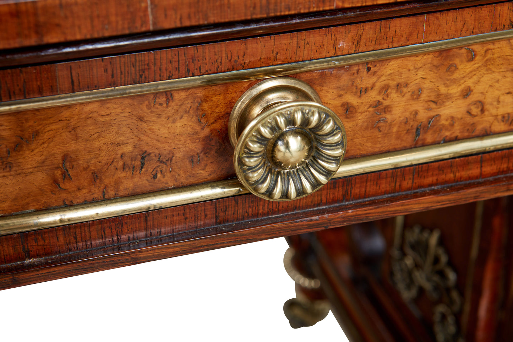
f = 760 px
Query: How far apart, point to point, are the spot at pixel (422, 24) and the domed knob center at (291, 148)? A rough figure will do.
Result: That's roughly 6 centimeters.
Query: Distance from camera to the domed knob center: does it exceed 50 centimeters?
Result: no
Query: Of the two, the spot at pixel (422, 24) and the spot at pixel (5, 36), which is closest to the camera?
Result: I'd say the spot at pixel (5, 36).
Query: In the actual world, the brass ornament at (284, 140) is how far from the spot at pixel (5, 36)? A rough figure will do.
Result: Just about 9 centimeters.
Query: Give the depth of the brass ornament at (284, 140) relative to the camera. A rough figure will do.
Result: Roughly 25 centimeters from the viewpoint.
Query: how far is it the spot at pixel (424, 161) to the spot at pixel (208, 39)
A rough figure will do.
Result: It's about 10 centimeters.
